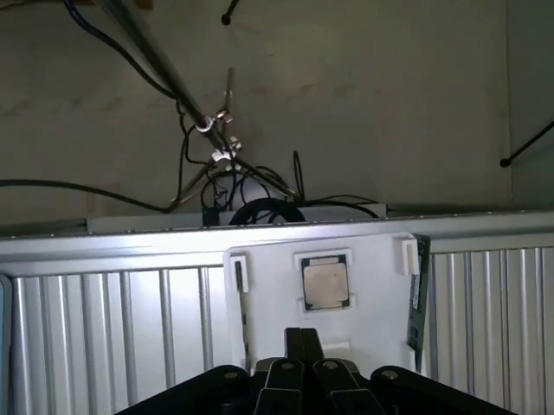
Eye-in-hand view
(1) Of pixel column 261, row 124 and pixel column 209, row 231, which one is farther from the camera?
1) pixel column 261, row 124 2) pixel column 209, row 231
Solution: 1)
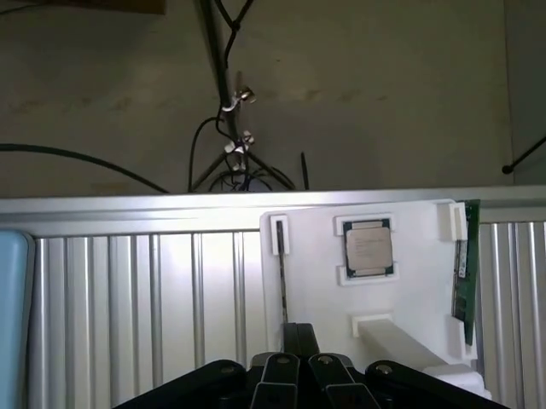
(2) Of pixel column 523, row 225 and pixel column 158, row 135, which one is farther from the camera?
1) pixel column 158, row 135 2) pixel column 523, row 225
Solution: 1)
